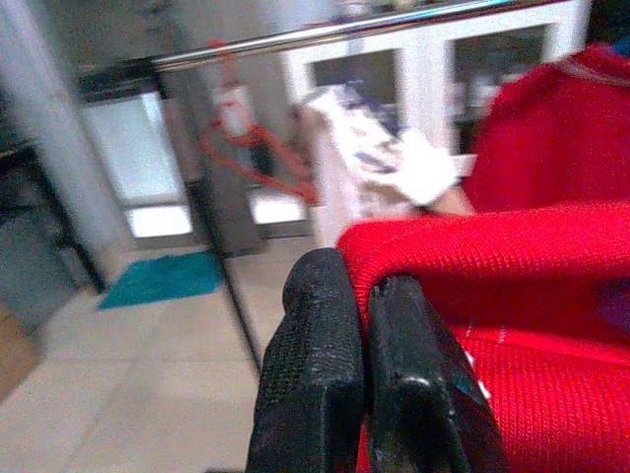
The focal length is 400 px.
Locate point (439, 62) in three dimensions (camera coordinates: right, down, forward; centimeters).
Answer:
(29.5, -42.0, 95.6)

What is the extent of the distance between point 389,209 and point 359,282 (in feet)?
1.397

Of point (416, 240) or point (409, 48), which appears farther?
point (409, 48)

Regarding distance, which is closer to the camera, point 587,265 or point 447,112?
point 587,265

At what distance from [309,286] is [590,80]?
55.8 cm

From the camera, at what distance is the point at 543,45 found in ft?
3.004

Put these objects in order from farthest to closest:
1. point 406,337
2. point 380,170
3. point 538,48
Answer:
point 538,48 → point 380,170 → point 406,337

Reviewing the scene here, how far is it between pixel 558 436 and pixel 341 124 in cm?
46.8

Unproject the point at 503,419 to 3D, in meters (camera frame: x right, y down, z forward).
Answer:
(0.041, 0.040, 0.087)

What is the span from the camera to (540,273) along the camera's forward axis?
0.074 m

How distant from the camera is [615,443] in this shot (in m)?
0.082

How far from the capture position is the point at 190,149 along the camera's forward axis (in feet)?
1.752

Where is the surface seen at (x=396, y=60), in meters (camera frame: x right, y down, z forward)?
(0.193, -0.430, 0.970)

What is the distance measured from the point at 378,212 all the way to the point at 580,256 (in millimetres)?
441

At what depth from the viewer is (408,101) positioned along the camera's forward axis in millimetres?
1005

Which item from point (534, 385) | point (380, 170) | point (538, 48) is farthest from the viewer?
point (538, 48)

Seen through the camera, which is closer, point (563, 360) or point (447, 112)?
point (563, 360)

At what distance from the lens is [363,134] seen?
0.522 metres

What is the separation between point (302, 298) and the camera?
0.233 ft

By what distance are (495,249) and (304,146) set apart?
1.727 ft

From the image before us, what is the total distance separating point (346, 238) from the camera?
93 millimetres

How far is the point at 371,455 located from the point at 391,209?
0.439 metres

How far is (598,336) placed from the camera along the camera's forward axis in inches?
3.96
